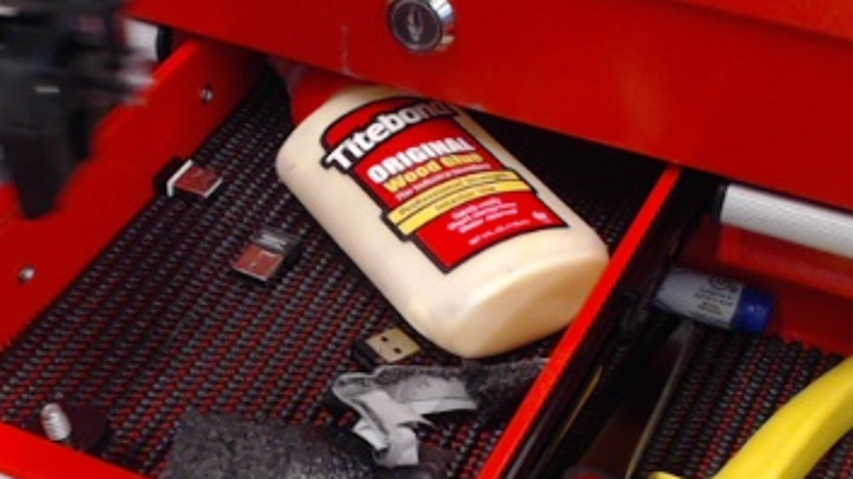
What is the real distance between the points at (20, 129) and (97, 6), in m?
0.04
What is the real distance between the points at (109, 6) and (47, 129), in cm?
3.7
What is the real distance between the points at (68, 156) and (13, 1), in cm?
5.7
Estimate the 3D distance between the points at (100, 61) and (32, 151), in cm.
2.9
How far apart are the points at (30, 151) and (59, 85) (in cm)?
1.7
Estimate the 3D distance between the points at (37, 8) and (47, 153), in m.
0.04
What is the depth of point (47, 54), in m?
0.32
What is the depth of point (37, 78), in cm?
32.1
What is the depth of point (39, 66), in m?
0.32
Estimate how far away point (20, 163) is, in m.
0.34
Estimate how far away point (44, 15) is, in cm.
32.1
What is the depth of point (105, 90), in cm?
32.7
